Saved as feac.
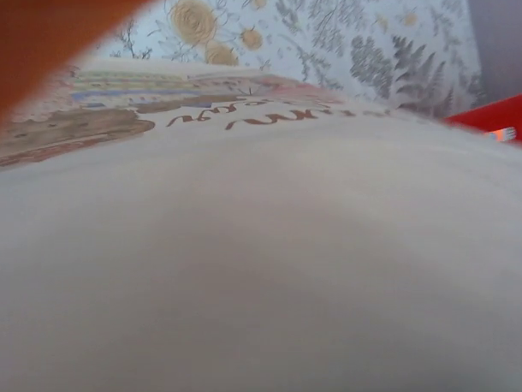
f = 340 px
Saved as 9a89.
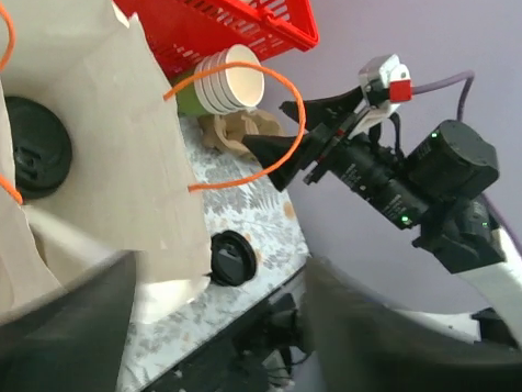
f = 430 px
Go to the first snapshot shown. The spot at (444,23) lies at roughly 416 mm from the camera.
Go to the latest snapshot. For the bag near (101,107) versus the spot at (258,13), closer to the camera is the bag near (101,107).
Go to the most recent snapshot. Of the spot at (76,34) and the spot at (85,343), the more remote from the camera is the spot at (76,34).
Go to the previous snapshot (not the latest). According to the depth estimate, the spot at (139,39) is 274 mm from the camera.
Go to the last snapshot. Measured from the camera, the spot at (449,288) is 881 mm away.
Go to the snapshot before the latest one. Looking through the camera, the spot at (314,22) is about 340 mm away.
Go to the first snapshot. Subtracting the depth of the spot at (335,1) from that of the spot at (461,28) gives 78 mm.
